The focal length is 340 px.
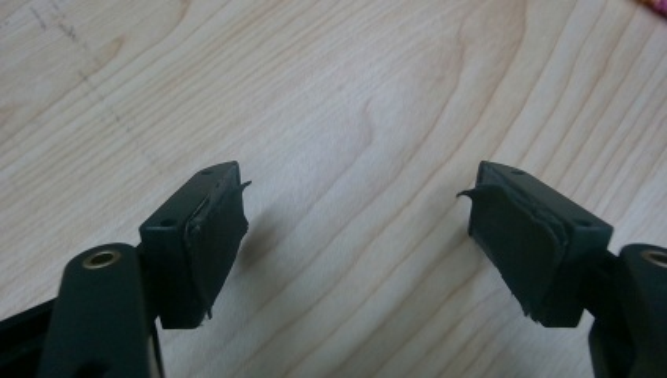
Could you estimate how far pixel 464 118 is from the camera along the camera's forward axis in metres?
0.135

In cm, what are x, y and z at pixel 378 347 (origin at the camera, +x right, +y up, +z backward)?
(1.5, -5.2, -11.3)

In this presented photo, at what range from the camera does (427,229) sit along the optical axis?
125mm

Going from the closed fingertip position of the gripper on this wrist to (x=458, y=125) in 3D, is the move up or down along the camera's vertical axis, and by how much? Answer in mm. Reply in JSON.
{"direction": "up", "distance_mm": 27}

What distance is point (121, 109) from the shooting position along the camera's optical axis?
14.4 cm

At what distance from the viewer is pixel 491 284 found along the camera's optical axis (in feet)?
0.391

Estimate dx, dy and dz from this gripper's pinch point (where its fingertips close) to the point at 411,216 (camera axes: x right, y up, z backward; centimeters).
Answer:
(1.9, -0.8, -1.5)

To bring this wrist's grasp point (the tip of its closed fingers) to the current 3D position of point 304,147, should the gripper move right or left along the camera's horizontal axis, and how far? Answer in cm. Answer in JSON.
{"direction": "left", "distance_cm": 2.2}

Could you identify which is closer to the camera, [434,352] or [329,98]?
[434,352]

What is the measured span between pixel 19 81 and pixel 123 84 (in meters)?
0.048

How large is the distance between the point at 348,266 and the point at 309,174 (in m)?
0.039

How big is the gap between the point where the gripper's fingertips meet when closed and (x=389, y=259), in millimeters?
27

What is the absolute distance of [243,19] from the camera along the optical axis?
156mm

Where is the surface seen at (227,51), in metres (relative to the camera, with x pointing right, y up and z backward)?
(-0.048, 0.062, -0.152)

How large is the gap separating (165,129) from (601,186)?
170 millimetres

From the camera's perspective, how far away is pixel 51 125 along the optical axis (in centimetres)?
14.2

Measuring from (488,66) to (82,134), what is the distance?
0.171 meters

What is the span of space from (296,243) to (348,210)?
0.023m

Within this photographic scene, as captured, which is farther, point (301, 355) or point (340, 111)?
point (340, 111)

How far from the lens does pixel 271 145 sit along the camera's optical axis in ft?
0.454

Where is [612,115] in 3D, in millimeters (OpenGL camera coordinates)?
(110, 29, -134)

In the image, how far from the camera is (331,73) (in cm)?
14.9

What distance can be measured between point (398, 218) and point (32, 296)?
0.438 feet

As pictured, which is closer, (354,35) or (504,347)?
(504,347)

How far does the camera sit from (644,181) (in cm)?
12.7
